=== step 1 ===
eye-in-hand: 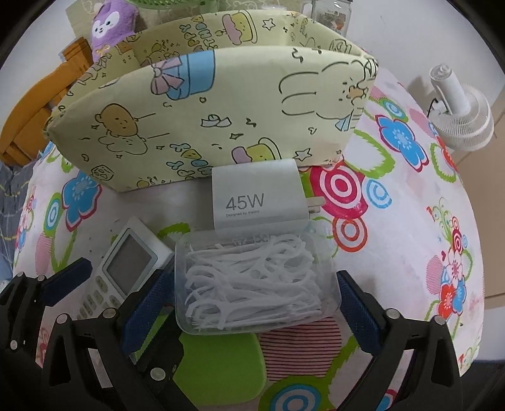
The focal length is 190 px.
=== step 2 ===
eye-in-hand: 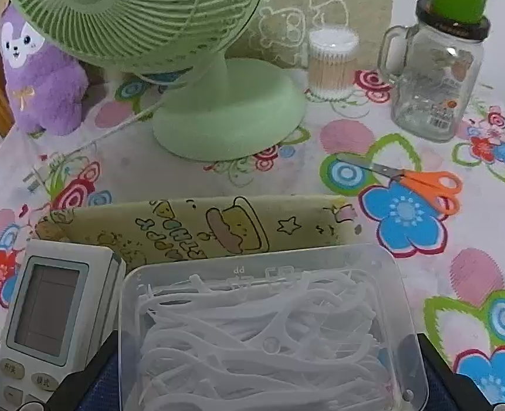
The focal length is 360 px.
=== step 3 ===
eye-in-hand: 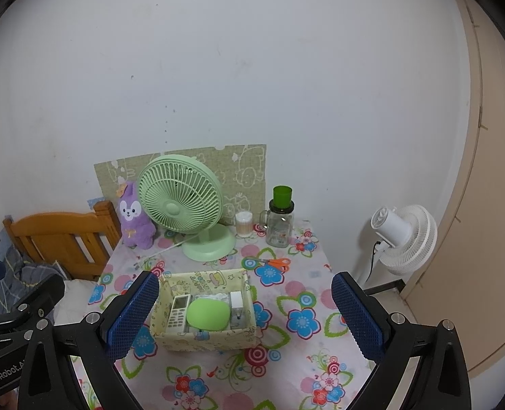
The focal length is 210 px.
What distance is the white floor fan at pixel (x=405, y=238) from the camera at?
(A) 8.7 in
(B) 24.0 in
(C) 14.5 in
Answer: (B)
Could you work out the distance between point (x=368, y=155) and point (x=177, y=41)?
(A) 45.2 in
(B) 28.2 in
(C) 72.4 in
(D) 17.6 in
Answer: (B)
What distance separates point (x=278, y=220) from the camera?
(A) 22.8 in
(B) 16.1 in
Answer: (A)
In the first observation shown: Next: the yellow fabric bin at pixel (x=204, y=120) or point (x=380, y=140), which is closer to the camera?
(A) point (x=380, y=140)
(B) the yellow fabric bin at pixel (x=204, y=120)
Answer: (B)
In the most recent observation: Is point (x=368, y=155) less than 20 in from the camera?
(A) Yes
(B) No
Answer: (B)
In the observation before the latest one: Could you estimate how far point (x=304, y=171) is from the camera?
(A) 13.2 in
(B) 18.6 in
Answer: (A)
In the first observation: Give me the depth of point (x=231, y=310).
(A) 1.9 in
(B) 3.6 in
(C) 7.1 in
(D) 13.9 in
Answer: (B)
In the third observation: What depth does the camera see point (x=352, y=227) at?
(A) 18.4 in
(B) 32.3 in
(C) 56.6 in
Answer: (B)
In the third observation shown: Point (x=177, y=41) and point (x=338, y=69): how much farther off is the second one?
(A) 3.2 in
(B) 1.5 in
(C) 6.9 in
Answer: (A)
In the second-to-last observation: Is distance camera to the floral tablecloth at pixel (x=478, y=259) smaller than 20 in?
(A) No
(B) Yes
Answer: (B)
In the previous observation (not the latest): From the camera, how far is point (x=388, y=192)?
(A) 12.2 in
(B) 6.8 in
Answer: (A)
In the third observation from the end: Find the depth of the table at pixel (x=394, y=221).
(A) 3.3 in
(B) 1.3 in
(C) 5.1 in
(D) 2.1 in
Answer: (C)
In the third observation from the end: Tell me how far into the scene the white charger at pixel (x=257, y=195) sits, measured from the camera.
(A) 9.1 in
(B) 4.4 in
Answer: (B)
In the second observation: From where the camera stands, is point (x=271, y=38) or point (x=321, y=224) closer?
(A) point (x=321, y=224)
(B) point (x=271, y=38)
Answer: (A)
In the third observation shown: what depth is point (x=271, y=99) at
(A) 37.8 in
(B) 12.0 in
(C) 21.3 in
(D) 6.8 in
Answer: (C)
